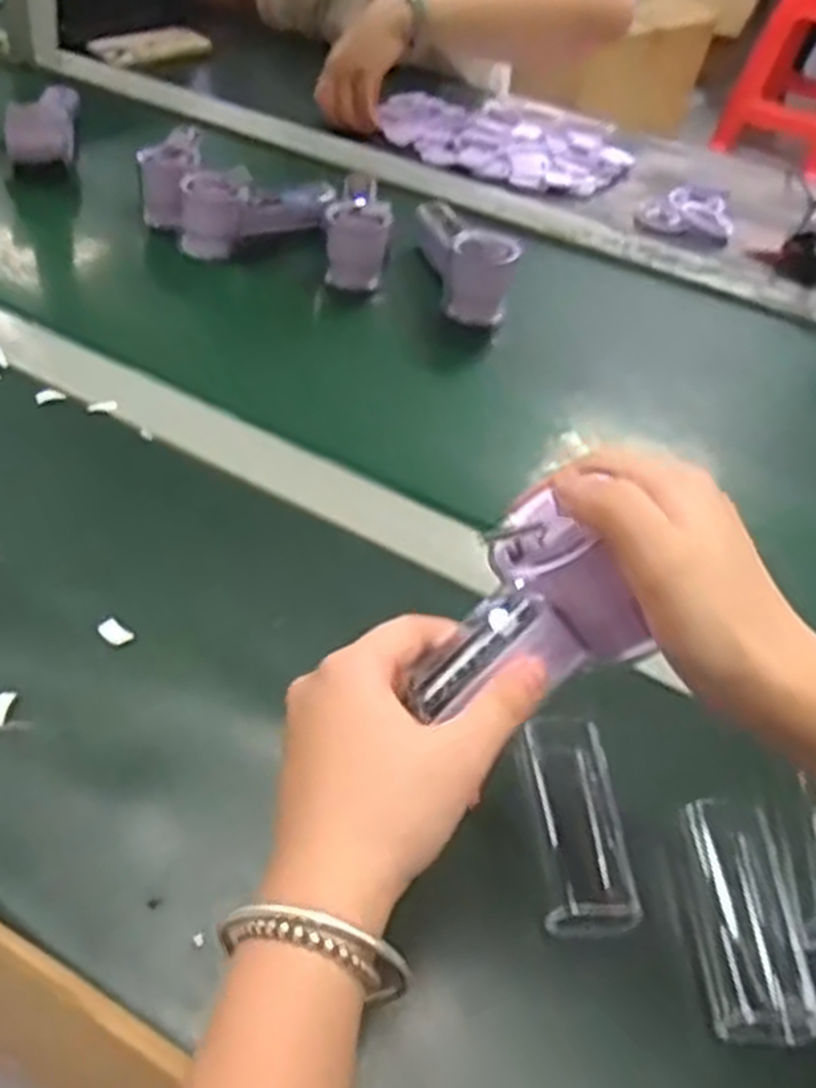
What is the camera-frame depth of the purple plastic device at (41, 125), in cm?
96.3
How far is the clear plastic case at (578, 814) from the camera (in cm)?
45.6
